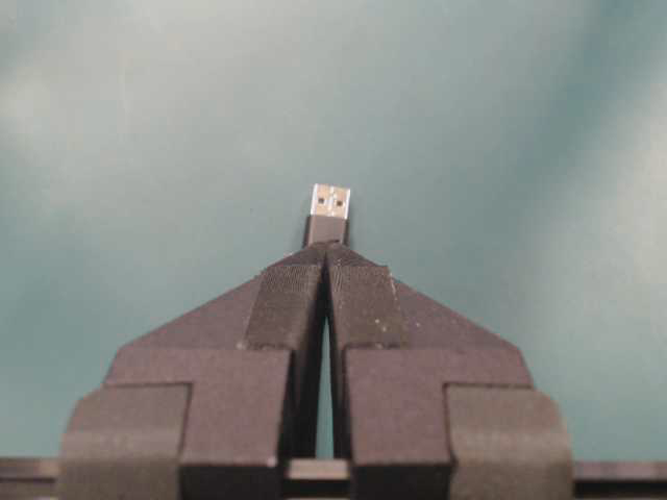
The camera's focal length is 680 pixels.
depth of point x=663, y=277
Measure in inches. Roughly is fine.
8

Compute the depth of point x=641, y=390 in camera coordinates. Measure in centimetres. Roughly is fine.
19

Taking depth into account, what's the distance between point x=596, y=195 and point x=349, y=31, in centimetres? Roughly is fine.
10

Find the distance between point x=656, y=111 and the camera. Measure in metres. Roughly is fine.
0.22

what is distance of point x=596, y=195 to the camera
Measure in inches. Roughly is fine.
8

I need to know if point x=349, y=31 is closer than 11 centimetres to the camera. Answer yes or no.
no

